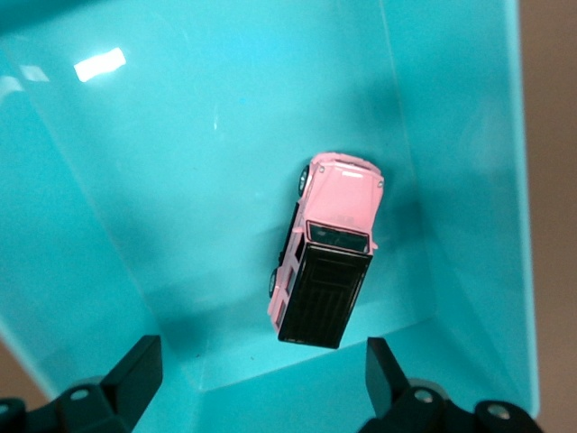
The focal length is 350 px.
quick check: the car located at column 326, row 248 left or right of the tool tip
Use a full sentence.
In this image, the car located at column 326, row 248 sits on the gripper's right.

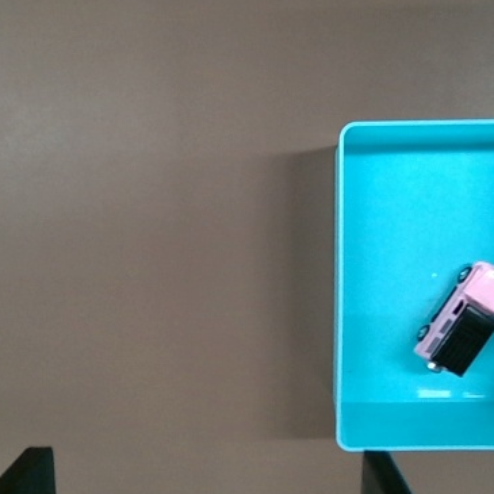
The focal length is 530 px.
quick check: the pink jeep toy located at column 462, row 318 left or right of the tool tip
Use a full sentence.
In this image, the pink jeep toy located at column 462, row 318 sits on the gripper's right.

